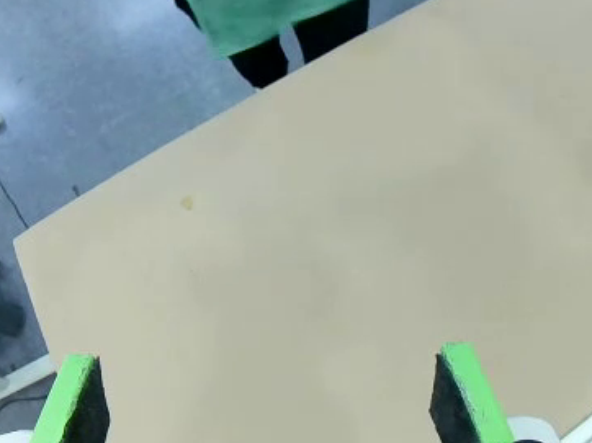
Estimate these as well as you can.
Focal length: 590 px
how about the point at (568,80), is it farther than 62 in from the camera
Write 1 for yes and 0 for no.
0
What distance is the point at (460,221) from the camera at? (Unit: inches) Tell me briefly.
Around 28.2 in.
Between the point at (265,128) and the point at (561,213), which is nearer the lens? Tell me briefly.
Pretty sure it's the point at (561,213).
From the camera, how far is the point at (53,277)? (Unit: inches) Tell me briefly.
I'd estimate 30.5 in.
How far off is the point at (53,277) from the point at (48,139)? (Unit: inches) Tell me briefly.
My estimate is 54.8 in.
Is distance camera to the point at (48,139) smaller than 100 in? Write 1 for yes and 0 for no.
1
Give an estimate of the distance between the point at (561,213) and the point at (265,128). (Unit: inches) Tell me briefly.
Just about 16.2 in.
